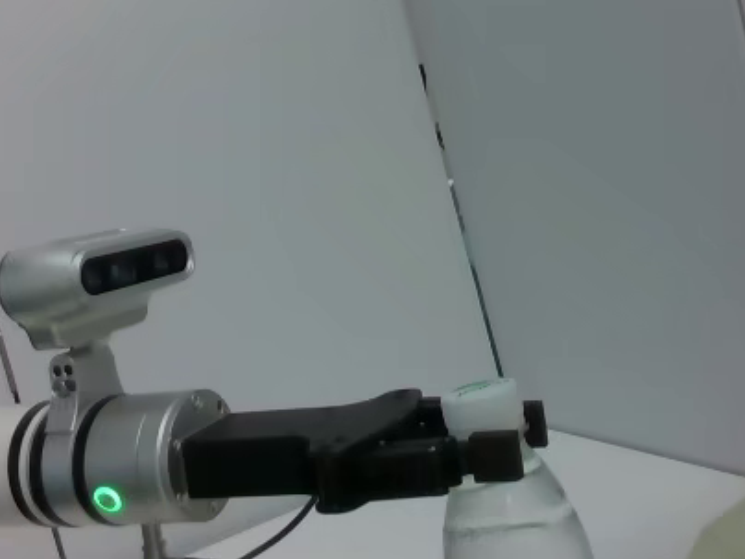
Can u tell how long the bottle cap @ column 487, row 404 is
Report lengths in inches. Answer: 1.2 inches
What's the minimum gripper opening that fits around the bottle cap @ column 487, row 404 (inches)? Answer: 0.7 inches
